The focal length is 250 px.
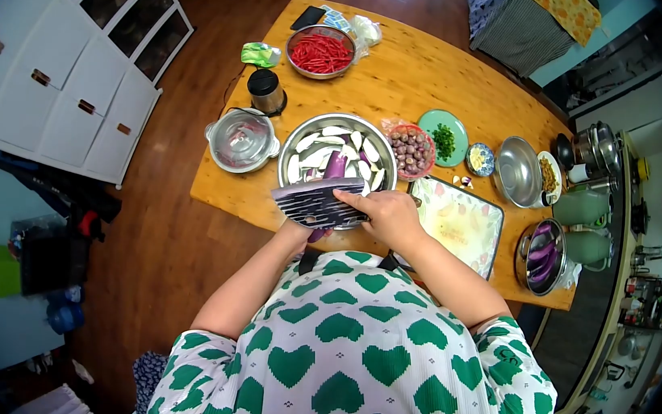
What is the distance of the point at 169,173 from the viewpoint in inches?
54.50

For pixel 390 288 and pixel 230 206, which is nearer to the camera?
pixel 390 288

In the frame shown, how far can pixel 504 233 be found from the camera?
740 mm

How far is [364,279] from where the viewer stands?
360 mm

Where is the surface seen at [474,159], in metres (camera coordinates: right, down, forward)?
(0.484, -0.154, 0.732)

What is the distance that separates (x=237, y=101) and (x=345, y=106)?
0.35m

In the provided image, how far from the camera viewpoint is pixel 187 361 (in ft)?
0.74

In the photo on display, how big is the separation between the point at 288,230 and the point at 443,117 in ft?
2.15

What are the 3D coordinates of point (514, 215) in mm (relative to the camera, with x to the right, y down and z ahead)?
(698, 41, 760)

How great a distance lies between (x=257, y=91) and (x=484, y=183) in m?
0.79

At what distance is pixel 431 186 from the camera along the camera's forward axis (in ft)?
2.35

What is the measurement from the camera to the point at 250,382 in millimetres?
187

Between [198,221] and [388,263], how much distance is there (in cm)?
132.8

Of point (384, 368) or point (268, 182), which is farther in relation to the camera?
point (268, 182)

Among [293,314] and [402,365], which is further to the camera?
[293,314]

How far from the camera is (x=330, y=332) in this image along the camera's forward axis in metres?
0.23

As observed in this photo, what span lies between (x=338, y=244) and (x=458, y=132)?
21.41 inches

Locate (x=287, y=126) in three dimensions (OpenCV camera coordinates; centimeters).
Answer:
(-13.1, -24.0, 71.4)

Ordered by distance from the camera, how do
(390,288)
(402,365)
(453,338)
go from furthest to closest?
(390,288) > (453,338) > (402,365)

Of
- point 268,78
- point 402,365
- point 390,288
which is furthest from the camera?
point 268,78

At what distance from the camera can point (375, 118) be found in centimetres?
73.2

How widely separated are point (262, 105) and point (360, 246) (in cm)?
49.2

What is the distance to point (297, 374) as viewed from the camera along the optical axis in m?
0.19
